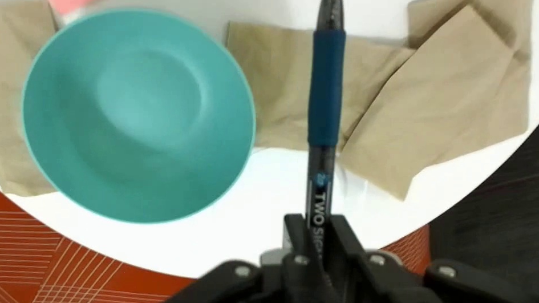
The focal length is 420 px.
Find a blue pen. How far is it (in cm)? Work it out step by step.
Position in the image: (329, 36)
Endpoints: (308, 124), (339, 126)
Apparent size = sqrt((339 - 308)**2 + (126 - 124)**2) = 31 px
Physical size ~ 1.1 cm
Depth = focal length * physical size / apparent size = 420 * 1.1 / 31 = 14.9 cm
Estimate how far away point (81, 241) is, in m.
0.440
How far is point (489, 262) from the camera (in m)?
1.335
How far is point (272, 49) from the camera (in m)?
0.349
